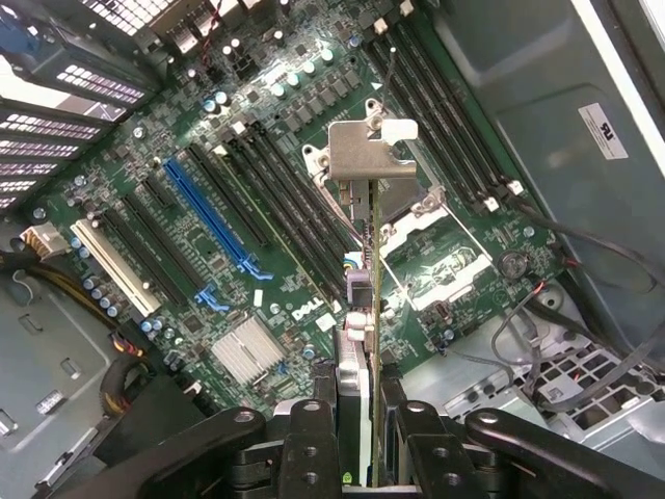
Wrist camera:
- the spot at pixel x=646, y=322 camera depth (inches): 10.6
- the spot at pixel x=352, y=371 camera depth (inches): 5.7
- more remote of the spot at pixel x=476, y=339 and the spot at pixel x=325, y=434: spot at pixel x=476, y=339
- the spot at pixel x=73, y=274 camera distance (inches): 12.5
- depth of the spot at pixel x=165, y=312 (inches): 12.8
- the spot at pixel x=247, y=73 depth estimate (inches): 11.4
